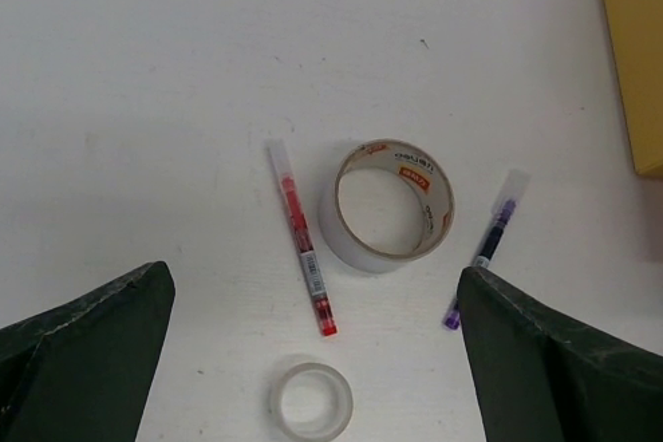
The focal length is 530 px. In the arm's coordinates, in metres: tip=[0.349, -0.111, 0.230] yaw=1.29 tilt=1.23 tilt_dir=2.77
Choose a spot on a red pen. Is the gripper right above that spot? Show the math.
Red pen: at (312, 276)
Going straight down, the gripper lands at: (245, 345)
Error right in the image ≈ 0.041 m
Error up in the image ≈ 0.045 m
Image right, in the arm's axes = (cos(yaw), sin(yaw)) = (cos(1.29), sin(1.29)) = (0.277, 0.961)
Image up, in the arm's axes = (-sin(yaw), cos(yaw)) = (-0.961, 0.277)
Move = error right × image right + error up × image up = 0.041 × (0.277, 0.961) + 0.045 × (-0.961, 0.277) = (-0.032, 0.052) m
New position = tip + move = (0.349, -0.111) + (-0.032, 0.052) = (0.317, -0.059) m
Distance to move = √((-0.032)² + 0.052²) = 0.061 m
Lined up (within 0.02 m)? 0.061 ≥ 0.02, so no
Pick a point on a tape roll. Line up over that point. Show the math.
Tape roll: at (393, 156)
Going straight down, the gripper lands at: (245, 345)
Error right in the image ≈ 0.092 m
Error up in the image ≈ 0.129 m
Image right, in the arm's axes = (cos(yaw), sin(yaw)) = (cos(1.29), sin(1.29)) = (0.277, 0.961)
Image up, in the arm's axes = (-sin(yaw), cos(yaw)) = (-0.961, 0.277)
Move = error right × image right + error up × image up = 0.092 × (0.277, 0.961) + 0.129 × (-0.961, 0.277) = (-0.098, 0.124) m
New position = tip + move = (0.349, -0.111) + (-0.098, 0.124) = (0.251, 0.013) m
Distance to move = √((-0.098)² + 0.124²) = 0.158 m
Already lined up (within 0.02 m)? 0.158 ≥ 0.02, so no
